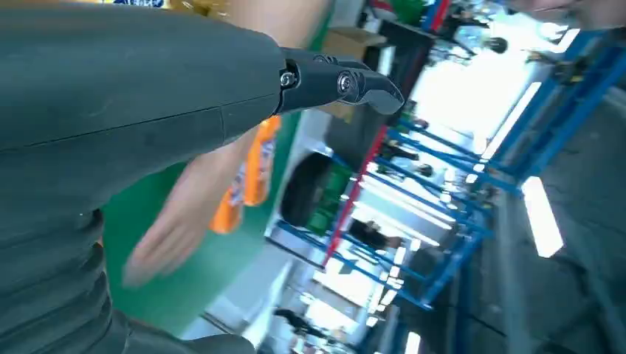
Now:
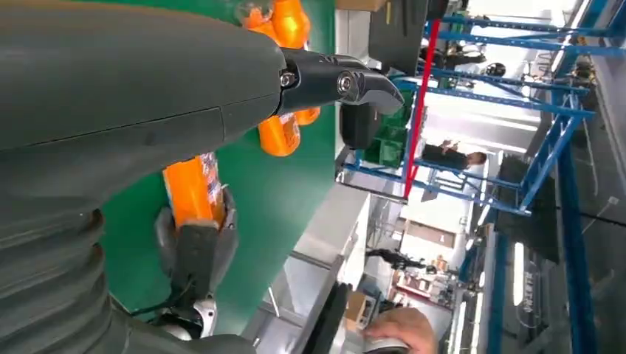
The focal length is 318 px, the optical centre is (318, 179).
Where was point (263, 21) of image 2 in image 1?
hidden
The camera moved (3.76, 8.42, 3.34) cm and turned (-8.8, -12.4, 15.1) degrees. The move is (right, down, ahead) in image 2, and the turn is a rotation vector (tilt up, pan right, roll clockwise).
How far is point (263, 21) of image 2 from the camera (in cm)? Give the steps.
In image 1: hidden, so can't triangulate
Estimated depth ~ 51.8 cm
